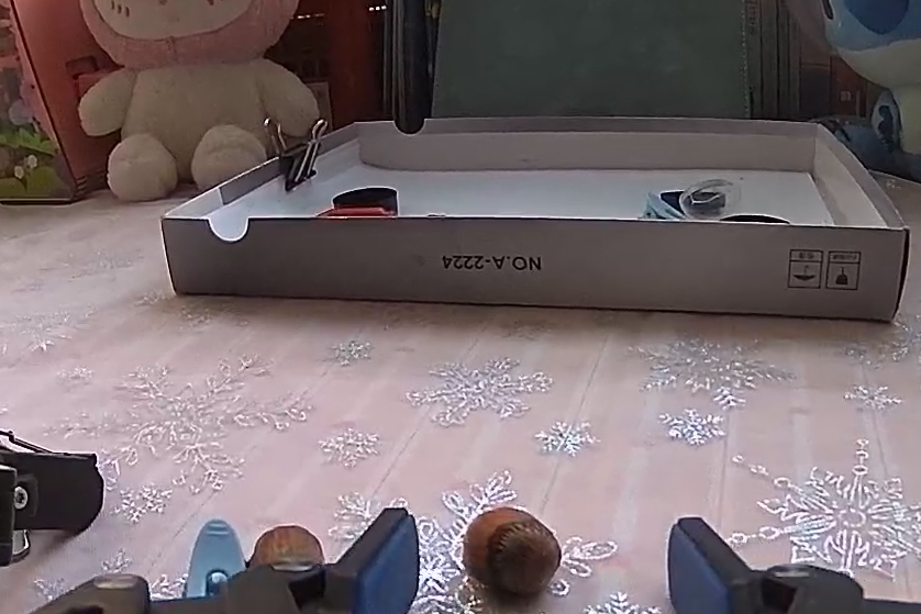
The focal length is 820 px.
### With 12 o'clock as straight ahead, which is closer to the direction of the light blue clip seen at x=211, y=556 for a viewer in front of the camera looking back at it: 9 o'clock or 3 o'clock?
A) 9 o'clock B) 3 o'clock
B)

### If the camera were pointing due north, would the light blue clip be west or east of the brown hazelnut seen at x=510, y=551?
A) east B) west
B)

